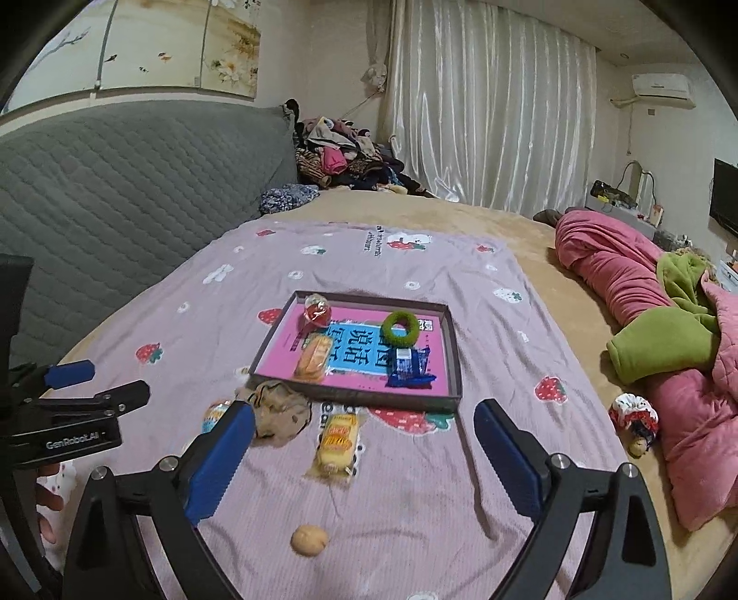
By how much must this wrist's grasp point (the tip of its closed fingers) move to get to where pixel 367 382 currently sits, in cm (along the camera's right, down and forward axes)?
(0.0, 5.2, 28.3)

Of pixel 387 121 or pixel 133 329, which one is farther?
pixel 387 121

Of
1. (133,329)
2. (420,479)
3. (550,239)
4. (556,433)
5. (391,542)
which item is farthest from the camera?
(550,239)

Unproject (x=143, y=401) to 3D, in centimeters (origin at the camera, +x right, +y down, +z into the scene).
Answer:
(-16.2, 5.7, 15.2)

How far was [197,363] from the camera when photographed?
41.3cm

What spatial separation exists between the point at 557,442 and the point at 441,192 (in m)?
2.349

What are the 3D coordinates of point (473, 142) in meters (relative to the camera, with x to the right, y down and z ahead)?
(0.955, -1.620, 2.041)

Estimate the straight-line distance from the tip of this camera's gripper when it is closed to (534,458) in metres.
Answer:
0.079

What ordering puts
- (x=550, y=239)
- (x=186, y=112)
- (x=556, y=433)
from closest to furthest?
(x=556, y=433), (x=186, y=112), (x=550, y=239)

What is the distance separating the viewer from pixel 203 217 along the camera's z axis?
2.802 ft

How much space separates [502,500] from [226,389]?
0.399 meters

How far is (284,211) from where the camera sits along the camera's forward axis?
3.973 ft

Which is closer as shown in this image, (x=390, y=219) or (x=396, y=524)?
(x=396, y=524)

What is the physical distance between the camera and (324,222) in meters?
0.982

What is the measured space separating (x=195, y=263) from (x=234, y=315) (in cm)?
30.7

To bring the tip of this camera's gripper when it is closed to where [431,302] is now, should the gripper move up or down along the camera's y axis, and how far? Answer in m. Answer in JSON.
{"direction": "up", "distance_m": 0.079}

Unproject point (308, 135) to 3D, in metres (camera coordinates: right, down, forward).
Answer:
(-0.420, -1.361, 1.699)

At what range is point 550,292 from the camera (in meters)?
0.670

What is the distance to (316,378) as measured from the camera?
40.1cm

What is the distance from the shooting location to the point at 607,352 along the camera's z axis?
471 millimetres

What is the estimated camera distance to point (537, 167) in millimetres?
2111

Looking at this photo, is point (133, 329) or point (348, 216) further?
point (348, 216)

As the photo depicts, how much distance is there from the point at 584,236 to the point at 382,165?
1.505 m

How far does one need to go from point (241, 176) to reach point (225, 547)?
1.296 meters

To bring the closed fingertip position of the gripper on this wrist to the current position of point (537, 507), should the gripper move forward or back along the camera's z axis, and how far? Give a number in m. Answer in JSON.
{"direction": "back", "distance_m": 0.075}

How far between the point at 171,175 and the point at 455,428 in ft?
3.352

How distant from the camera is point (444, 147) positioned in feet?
6.895
